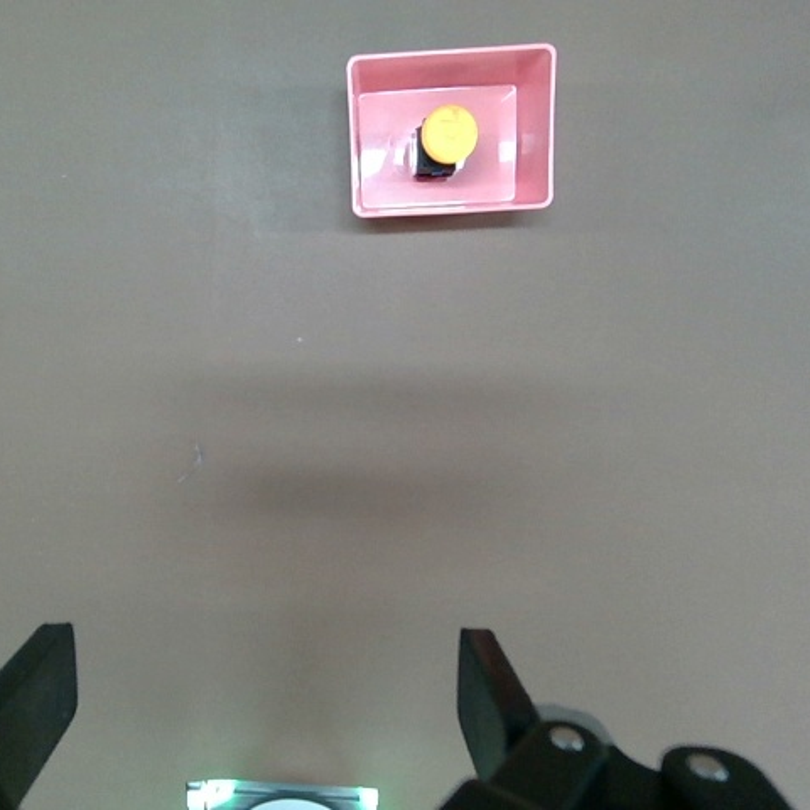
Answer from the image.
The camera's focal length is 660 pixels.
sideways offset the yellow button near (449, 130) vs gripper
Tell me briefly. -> Just about 106 mm to the right.
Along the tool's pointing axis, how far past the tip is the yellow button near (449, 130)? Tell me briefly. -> Approximately 312 mm.
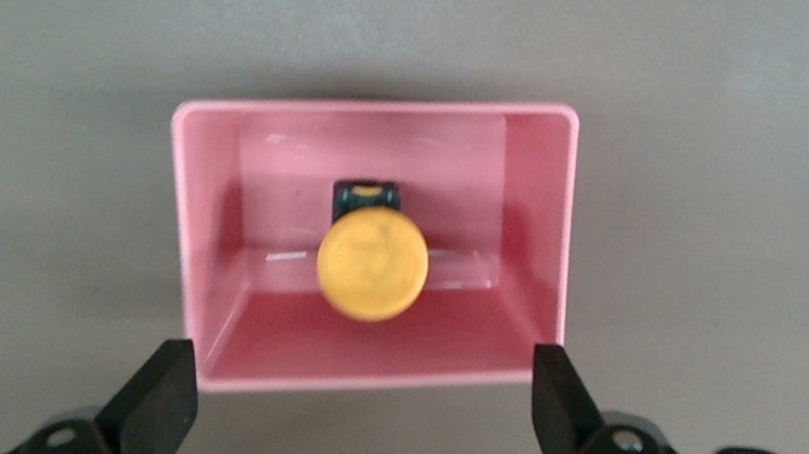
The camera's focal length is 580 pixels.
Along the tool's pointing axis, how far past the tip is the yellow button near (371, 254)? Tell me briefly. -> Approximately 41 mm.
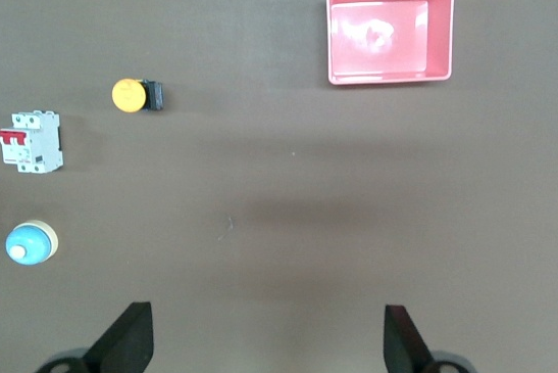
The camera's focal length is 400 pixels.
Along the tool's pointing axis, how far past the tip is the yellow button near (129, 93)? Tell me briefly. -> Approximately 317 mm.
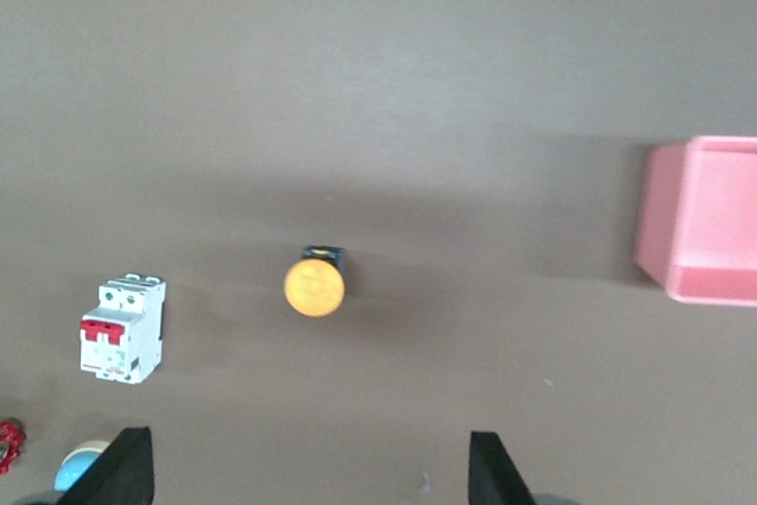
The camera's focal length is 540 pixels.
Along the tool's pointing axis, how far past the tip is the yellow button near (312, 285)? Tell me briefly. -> Approximately 205 mm.
